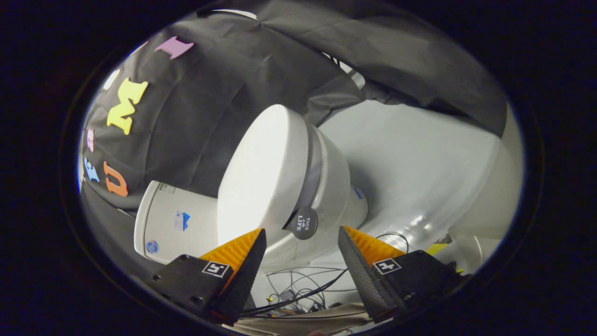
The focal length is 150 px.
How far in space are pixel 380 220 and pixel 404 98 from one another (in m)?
0.59

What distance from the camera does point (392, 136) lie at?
54.6 cm

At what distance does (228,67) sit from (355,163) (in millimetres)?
933

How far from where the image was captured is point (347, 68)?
2.923ft

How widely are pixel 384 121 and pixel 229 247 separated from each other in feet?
2.46

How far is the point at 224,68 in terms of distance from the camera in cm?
57.3

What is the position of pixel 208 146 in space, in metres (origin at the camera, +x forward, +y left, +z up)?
(0.875, 0.651, 0.187)

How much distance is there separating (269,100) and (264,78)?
0.573 ft

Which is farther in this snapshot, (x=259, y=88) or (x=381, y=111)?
(x=259, y=88)

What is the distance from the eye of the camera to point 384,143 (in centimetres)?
56.9

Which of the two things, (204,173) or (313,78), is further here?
(204,173)

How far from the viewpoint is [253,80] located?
711 mm

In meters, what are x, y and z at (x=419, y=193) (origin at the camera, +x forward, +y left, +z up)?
(0.385, -0.390, -0.092)

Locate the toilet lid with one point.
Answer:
(263,172)

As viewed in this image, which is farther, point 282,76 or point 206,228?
point 282,76

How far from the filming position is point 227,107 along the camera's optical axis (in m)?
0.78

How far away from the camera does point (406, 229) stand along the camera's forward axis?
0.37 metres

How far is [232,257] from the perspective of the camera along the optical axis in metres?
0.08
